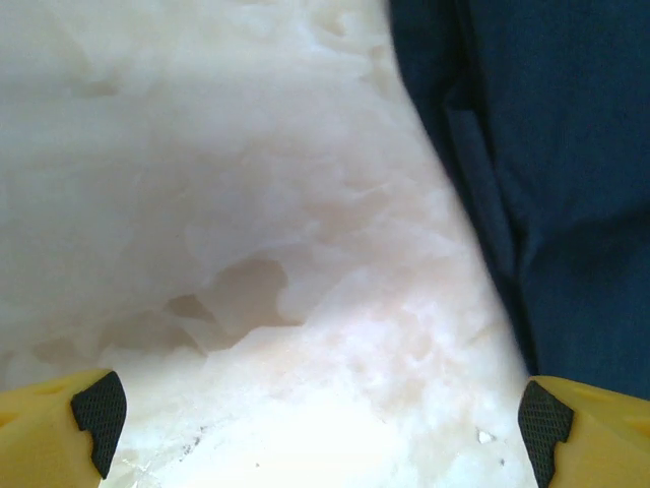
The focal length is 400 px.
What's the z-distance of the spot at [414, 198] from the camera? -> Around 6.5in.
closer one? the navy shirt located at [554, 183] / the spot at [108, 134] -> The spot at [108, 134].
Now find how far the navy shirt located at [554, 183] is from the spot at [37, 444]. -> Around 7.1in.
Could you work out the distance between the spot at [414, 198] and the spot at [78, 101]? -> Around 4.8in.
